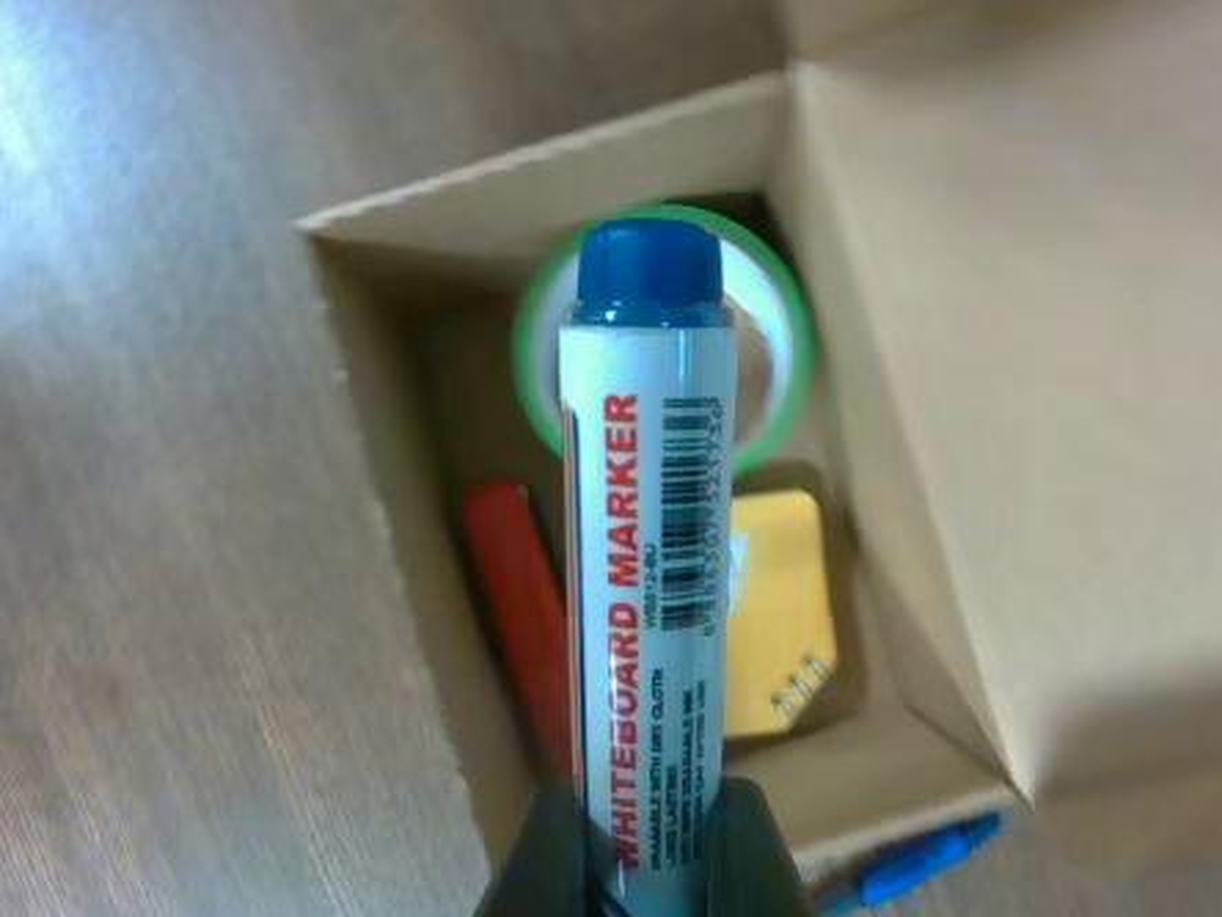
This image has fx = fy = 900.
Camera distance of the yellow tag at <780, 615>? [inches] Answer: approx. 11.9 in
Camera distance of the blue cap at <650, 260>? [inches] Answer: approx. 2.9 in
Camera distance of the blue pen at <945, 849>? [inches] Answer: approx. 12.0 in
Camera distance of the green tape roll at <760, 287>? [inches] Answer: approx. 11.0 in
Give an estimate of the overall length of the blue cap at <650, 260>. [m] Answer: approx. 0.012 m
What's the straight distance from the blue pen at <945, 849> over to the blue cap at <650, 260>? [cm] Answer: approx. 29.0 cm
